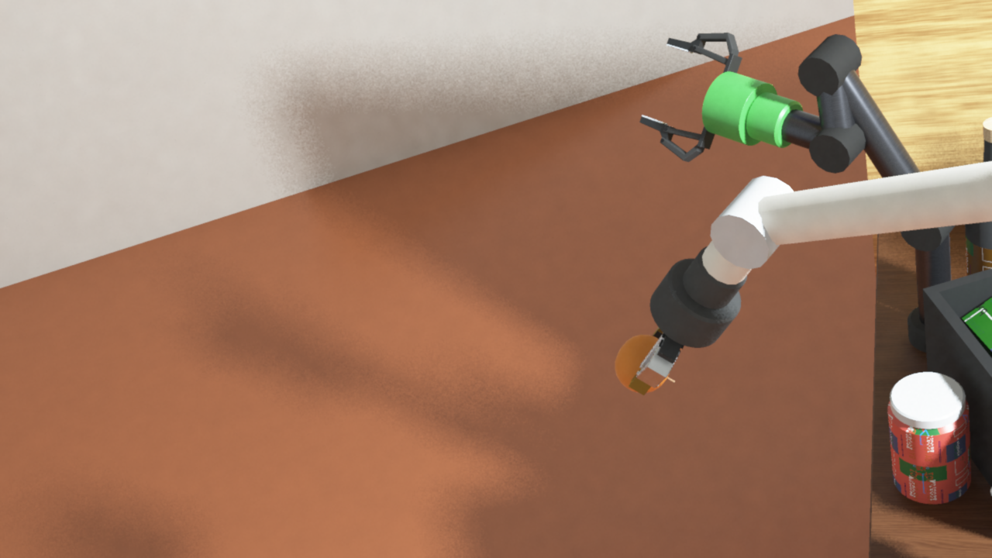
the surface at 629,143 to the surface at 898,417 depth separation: 2.29 m.
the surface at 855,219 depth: 1.17 m.
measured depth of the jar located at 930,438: 1.41 m.
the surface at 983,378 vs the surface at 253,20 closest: The surface at 983,378.
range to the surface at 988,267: 1.58 m.
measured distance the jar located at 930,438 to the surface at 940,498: 0.09 m.
